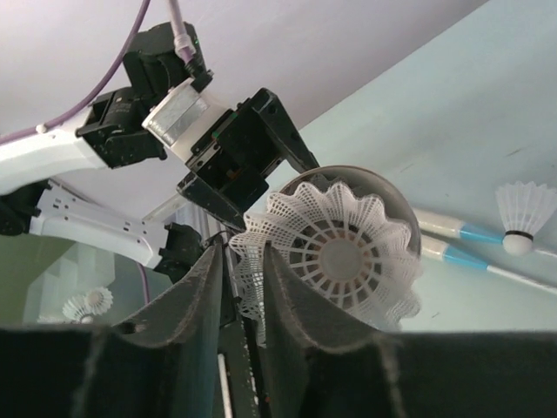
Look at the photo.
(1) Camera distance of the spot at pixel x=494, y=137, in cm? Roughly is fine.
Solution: The camera is 56 cm from the spot at pixel x=494, y=137.
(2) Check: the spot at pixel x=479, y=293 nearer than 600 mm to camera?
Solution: yep
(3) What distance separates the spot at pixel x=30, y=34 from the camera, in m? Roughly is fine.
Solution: About 0.61 m from the camera.
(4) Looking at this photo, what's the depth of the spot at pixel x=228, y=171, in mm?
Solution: Maybe 344 mm.
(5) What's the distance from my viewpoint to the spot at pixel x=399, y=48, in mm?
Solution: It's about 811 mm away.
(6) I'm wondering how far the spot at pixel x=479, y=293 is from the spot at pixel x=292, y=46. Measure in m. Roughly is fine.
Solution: Straight line: 0.55 m.
